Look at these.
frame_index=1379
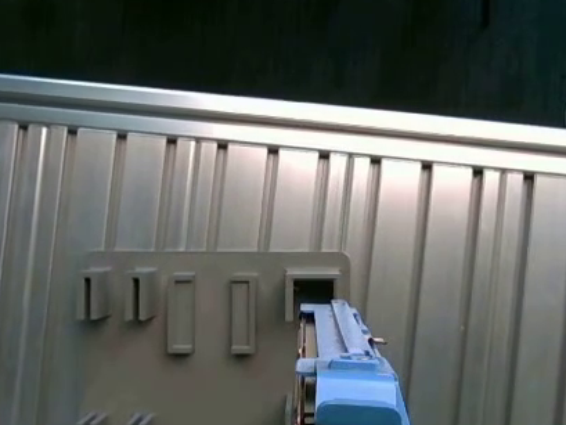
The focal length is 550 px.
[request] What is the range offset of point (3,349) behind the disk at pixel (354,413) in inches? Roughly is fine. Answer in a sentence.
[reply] The depth gap between the disk at pixel (354,413) and the farther point (3,349) is 13 inches.
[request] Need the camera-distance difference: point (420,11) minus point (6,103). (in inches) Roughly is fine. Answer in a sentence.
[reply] The depth gap between point (6,103) and the farther point (420,11) is 31 inches.
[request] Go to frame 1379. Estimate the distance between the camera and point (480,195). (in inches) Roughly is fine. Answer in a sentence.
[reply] The depth of point (480,195) is 16 inches.
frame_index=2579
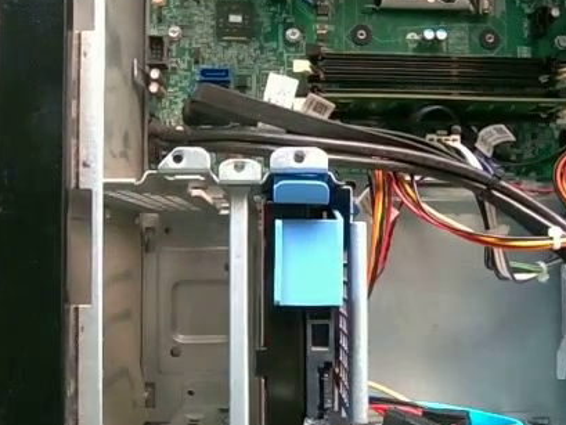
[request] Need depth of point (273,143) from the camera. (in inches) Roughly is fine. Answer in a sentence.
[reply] Relative to the camera, point (273,143) sits at a depth of 9 inches.
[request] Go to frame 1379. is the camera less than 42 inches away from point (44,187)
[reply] Yes
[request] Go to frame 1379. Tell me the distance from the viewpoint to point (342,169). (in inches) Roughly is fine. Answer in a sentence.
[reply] From the look of it, point (342,169) is 17 inches from the camera.
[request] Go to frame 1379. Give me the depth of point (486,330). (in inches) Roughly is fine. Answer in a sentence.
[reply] Relative to the camera, point (486,330) sits at a depth of 16 inches.
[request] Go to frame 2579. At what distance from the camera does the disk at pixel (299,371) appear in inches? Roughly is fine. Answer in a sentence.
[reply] Seen from the camera, the disk at pixel (299,371) lies at a depth of 6 inches.
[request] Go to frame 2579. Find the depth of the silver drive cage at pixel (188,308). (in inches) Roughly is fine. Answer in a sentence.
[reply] The camera depth at the silver drive cage at pixel (188,308) is 12 inches.
